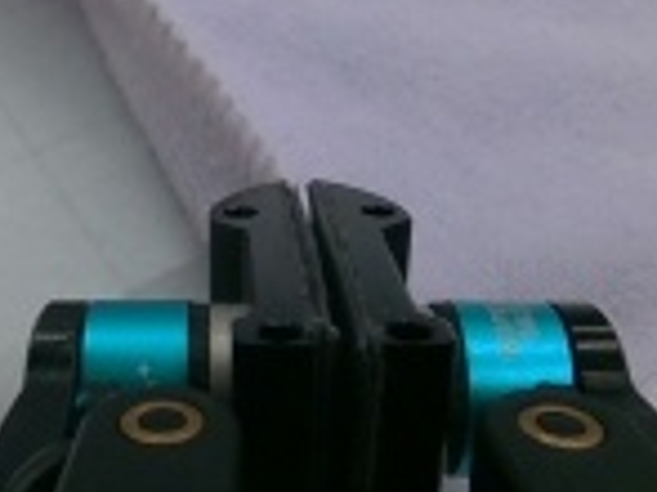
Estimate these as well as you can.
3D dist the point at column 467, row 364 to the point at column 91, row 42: 7 centimetres
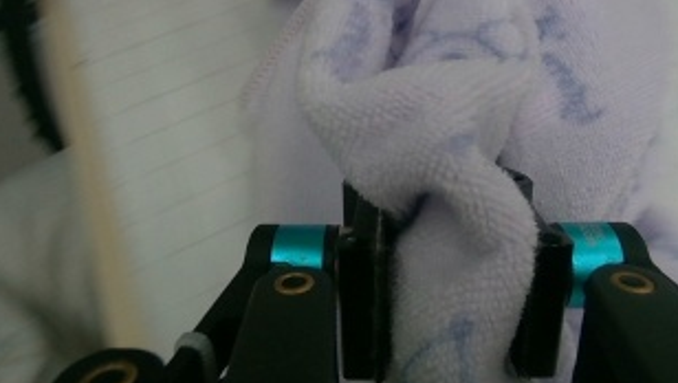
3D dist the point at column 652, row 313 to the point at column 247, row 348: 5 centimetres
